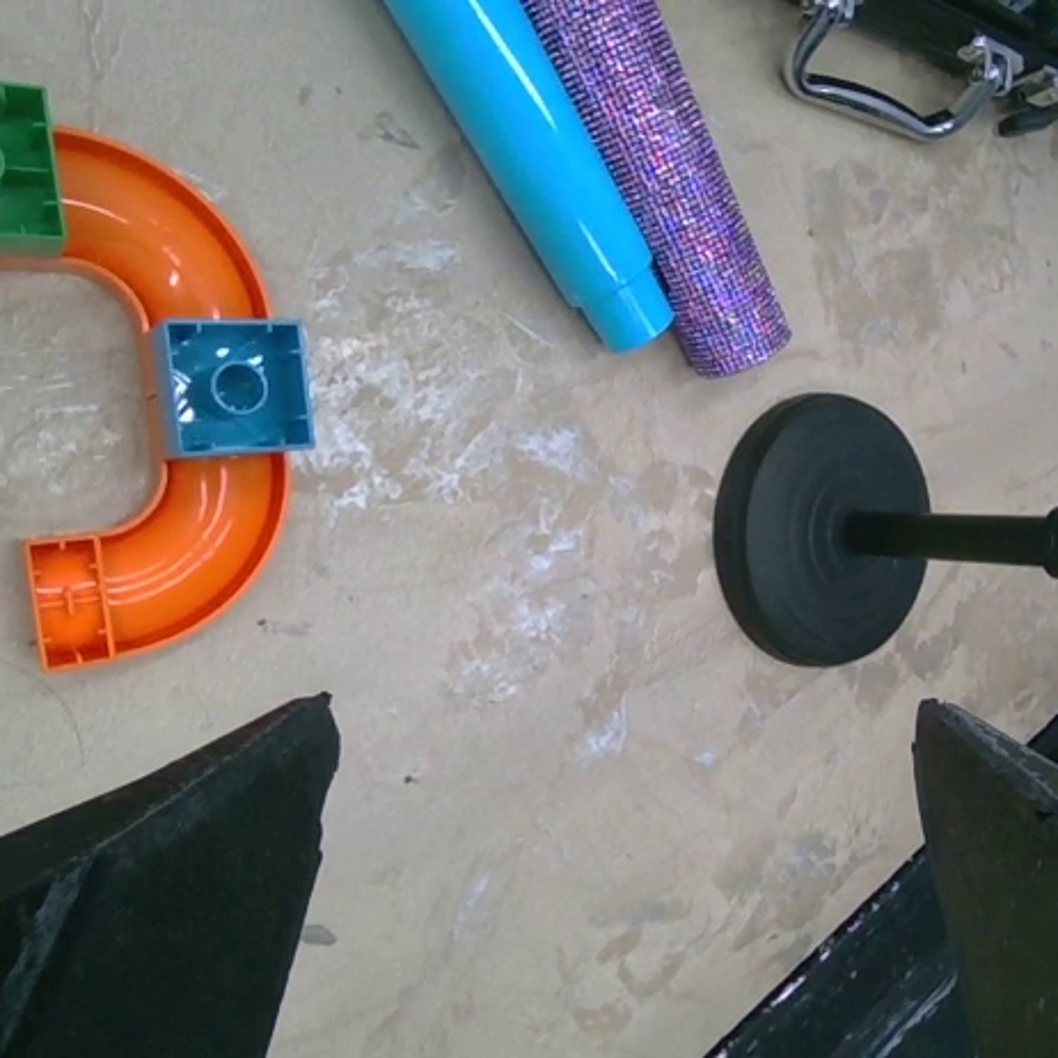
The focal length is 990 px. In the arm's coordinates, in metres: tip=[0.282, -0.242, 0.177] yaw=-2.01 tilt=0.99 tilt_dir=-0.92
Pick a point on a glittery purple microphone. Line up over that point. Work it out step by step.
Glittery purple microphone: at (720, 262)
Going straight down, the gripper lands at: (305, 636)
Gap right in the picture ≈ 0.119 m
Gap up in the picture ≈ 0.120 m
Picture right, in the arm's axes = (cos(yaw), sin(yaw)) = (cos(-2.01), sin(-2.01)) = (-0.425, -0.905)
Picture up, in the arm's axes = (-sin(yaw), cos(yaw)) = (0.905, -0.425)
Move = gap right × picture right + gap up × picture up = 0.119 × (-0.425, -0.905) + 0.120 × (0.905, -0.425) = (0.058, -0.159) m
Target = tip + move = (0.282, -0.242) + (0.058, -0.159) = (0.340, -0.401) m
Distance to move = √(0.058² + (-0.159)²) = 0.169 m
Lined up to begin with (within 0.02 m)? 0.169 ≥ 0.02, so no
